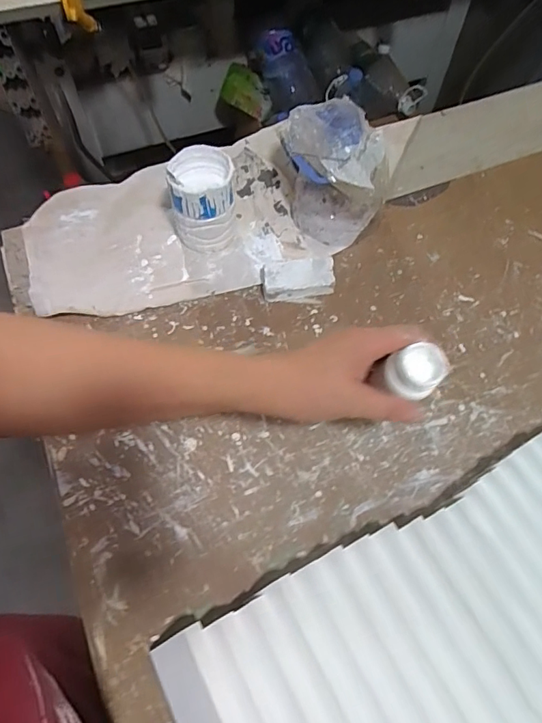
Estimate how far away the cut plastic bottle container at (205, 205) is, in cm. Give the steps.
Edge pixels: (199, 145), (202, 252)
Real span ≈ 11.2 cm
Span in the image = sqrt((202 - 199)^2 + (252 - 145)^2) = 107 px
Focal length ≈ 480 px
Depth = focal length * real span / span in the image = 480 * 11.2 / 107 = 50.2 cm
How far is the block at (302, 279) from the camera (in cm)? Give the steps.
Edge pixels: (261, 283), (334, 276)
Real span ≈ 7.5 cm
Span in the image = sqrt((334 - 261)^2 + (283 - 276)^2) = 73 px
Depth = focal length * real span / span in the image = 480 * 7.5 / 73 = 49.3 cm
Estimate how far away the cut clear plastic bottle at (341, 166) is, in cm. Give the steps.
Edge pixels: (334, 98), (334, 253)
Real span ≈ 15.9 cm
Span in the image = 253 - 98 = 155 px
Depth = focal length * real span / span in the image = 480 * 15.9 / 155 = 49.2 cm
